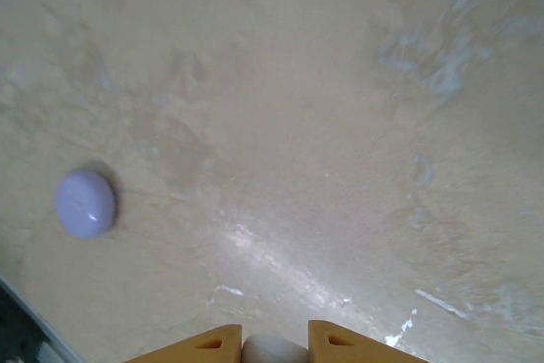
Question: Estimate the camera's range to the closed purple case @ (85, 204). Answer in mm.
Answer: 267 mm

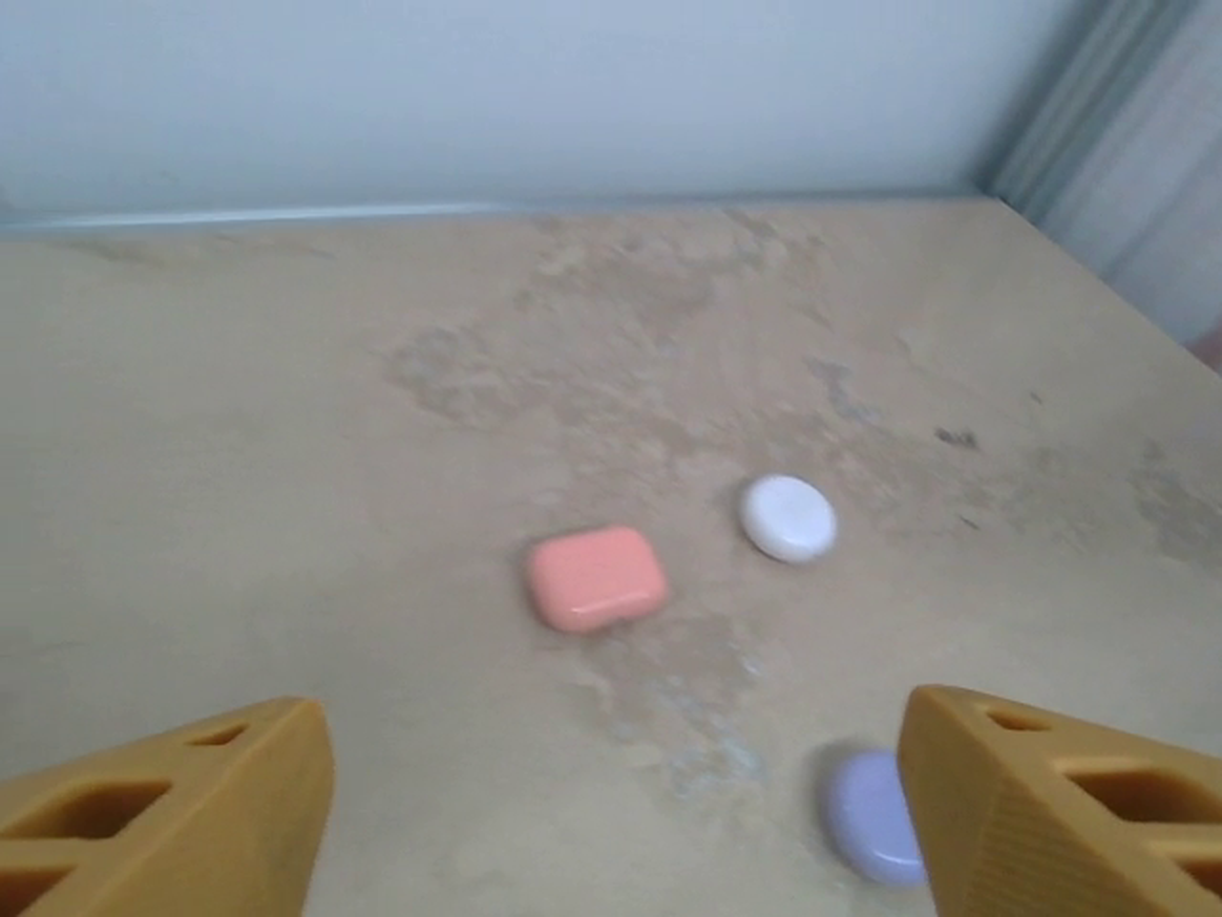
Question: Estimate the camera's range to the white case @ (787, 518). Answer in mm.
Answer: 378 mm

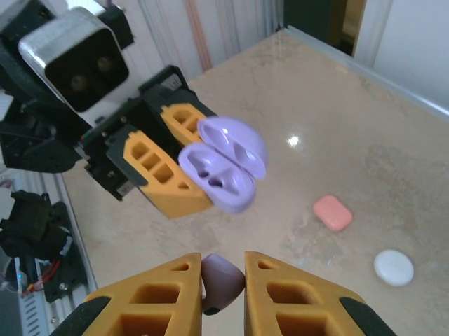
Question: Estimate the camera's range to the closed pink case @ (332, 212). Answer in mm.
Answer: 451 mm

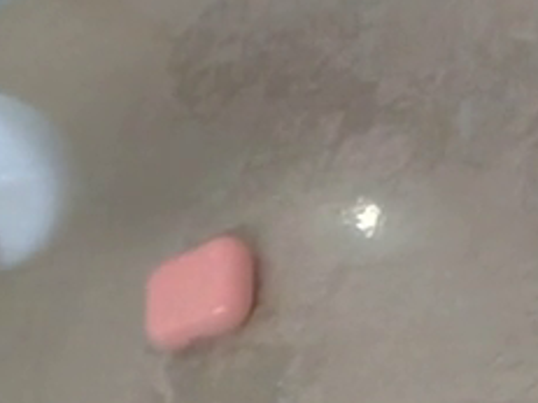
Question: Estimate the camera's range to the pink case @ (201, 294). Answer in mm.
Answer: 411 mm

